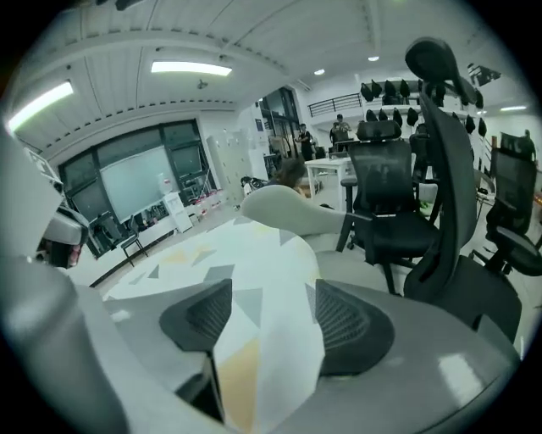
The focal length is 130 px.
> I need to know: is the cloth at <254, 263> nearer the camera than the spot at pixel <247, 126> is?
yes
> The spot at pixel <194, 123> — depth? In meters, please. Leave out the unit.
2.697
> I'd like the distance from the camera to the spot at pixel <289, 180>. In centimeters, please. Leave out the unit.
108.6
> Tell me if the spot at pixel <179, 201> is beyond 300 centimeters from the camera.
no
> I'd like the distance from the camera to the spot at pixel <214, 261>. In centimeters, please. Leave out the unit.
25.5
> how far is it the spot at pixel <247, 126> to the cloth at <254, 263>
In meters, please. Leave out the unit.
4.505
